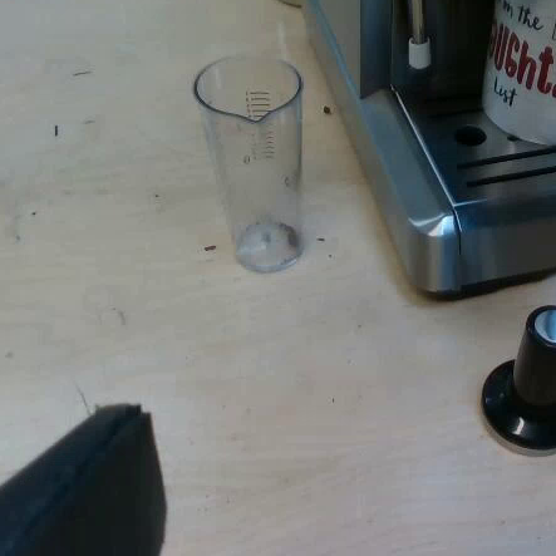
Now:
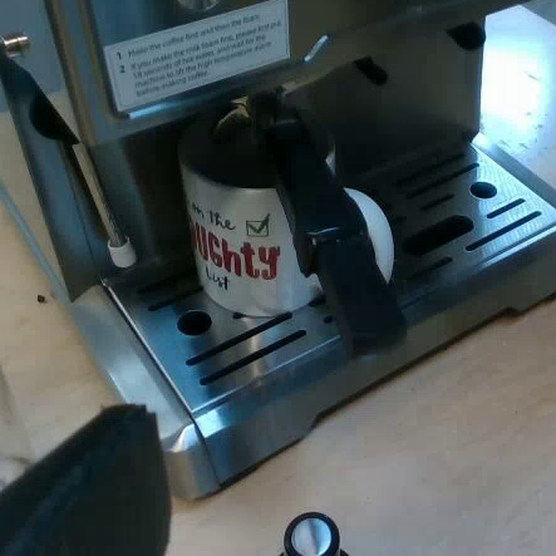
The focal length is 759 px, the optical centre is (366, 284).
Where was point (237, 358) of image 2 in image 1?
[505, 172]
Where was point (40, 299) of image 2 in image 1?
[326, 110]
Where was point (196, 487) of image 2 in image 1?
[440, 279]
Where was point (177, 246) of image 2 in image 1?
[467, 66]
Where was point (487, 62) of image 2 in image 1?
out of view
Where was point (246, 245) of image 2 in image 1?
[547, 50]
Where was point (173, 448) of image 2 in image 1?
[430, 232]
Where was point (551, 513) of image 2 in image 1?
out of view
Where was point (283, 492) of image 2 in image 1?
[517, 317]
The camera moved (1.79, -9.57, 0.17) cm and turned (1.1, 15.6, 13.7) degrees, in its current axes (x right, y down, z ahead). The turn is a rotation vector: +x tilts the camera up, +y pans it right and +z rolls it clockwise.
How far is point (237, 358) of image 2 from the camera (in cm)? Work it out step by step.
In image 1: (505, 172)
Lens distortion: small
Without the rotation = (505, 172) rotated by (-1.1, -15.6, -13.7) degrees = (270, 183)
Shift in y = 183 - 358 = -175 px
Pixels from centre = 183 - 284 = -101 px
Depth = (focal length * move down - pixels from centre * move ahead) / shift = (759 * (-9.57) - (-101) * 0.17) / (-175) = (-7263.63 - (-17.17)) / (-175) = -7246.46 / (-175) = 41.4 cm
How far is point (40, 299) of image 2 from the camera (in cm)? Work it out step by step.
In image 1: (326, 110)
Lens distortion: small
Without the rotation = (326, 110) rotated by (-1.1, -15.6, -13.7) degrees = (71, 156)
Shift in y = 156 - 299 = -143 px
Pixels from centre = 156 - 284 = -128 px
Depth = (focal length * move down - pixels from centre * move ahead) / shift = (759 * (-9.57) - (-128) * 0.17) / (-143) = (-7263.63 - (-21.76)) / (-143) = -7241.87 / (-143) = 50.6 cm
